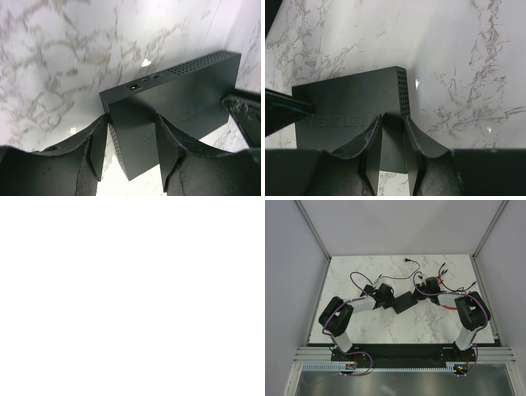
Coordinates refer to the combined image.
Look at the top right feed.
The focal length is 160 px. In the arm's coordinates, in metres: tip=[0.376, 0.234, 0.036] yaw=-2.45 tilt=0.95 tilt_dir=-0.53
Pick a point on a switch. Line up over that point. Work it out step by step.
Switch: at (346, 102)
Where the gripper would land: (393, 120)
Offset right in the picture: about -0.054 m
Offset up in the picture: about 0.018 m
Picture right, in the arm's axes = (cos(yaw), sin(yaw)) = (cos(-2.45), sin(-2.45)) = (-0.770, -0.638)
Picture up, in the arm's axes = (-sin(yaw), cos(yaw)) = (0.638, -0.770)
Move = offset right * picture right + offset up * picture up = -0.054 * (-0.770, -0.638) + 0.018 * (0.638, -0.770) = (0.053, 0.021) m
Target = tip + move = (0.376, 0.234) + (0.053, 0.021) = (0.429, 0.255) m
Distance to move = sqrt(0.053^2 + 0.021^2) = 0.057 m
Lined up before moving (within 0.02 m)? 0.057 >= 0.02, so no
